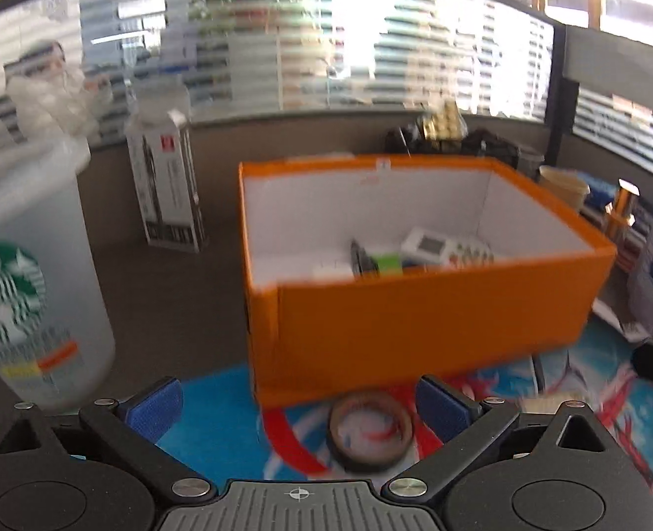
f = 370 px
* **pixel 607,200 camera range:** 443 mm.
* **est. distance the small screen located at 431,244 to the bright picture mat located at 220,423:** 276 mm.
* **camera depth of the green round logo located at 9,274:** 152 mm.
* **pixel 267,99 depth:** 412 mm.
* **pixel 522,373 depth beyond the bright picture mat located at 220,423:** 40 mm.
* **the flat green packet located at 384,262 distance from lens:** 370 mm.
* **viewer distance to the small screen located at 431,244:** 386 mm.
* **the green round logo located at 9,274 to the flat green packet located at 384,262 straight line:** 322 mm.
